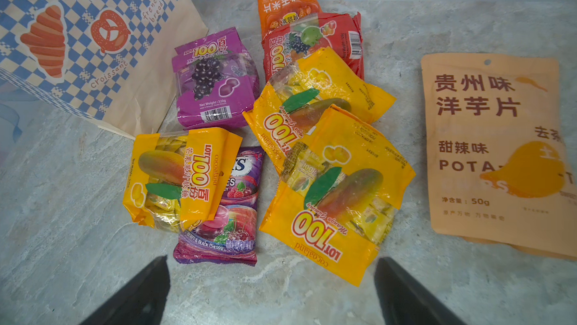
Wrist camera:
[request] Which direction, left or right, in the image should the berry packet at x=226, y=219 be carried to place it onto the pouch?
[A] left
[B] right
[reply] B
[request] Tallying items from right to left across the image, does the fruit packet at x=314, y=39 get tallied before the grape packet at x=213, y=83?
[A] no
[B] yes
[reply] B
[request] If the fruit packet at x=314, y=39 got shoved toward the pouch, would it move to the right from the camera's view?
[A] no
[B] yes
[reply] B
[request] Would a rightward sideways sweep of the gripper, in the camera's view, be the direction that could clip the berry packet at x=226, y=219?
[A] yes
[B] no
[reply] B
